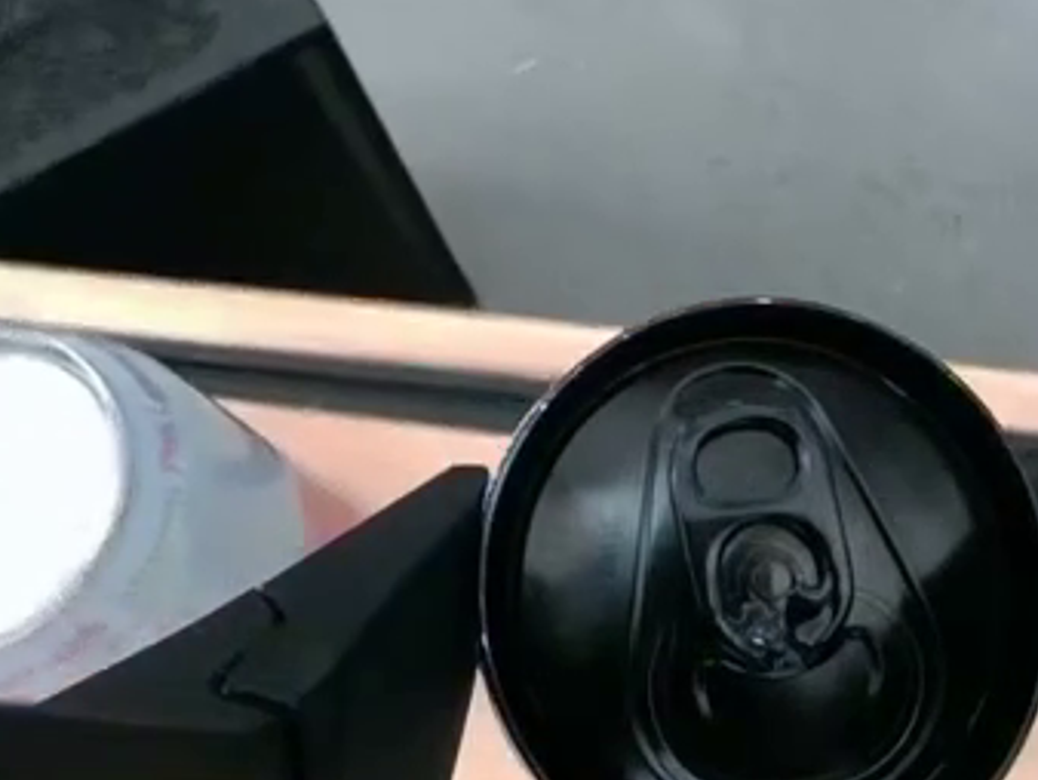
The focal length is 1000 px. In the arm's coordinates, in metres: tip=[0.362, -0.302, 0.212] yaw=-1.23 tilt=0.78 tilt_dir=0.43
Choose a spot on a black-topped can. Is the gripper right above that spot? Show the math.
Black-topped can: pixel (769, 563)
Where the gripper would land: (758, 513)
Error right in the image ≈ 0.001 m
Error up in the image ≈ -0.007 m
Image right, in the arm's axes = (cos(yaw), sin(yaw)) = (cos(-1.23), sin(-1.23)) = (0.334, -0.942)
Image up, in the arm's axes = (-sin(yaw), cos(yaw)) = (0.942, 0.334)
Move = error right × image right + error up × image up = 0.001 × (0.334, -0.942) + (-0.007) × (0.942, 0.334) = (-0.006, -0.003) m
New position = tip + move = (0.362, -0.302) + (-0.006, -0.003) = (0.356, -0.305) m
Distance to move = √((-0.006)² + (-0.003)²) = 0.007 m
Lined up (within 0.02 m)? 0.007 < 0.02, so yes
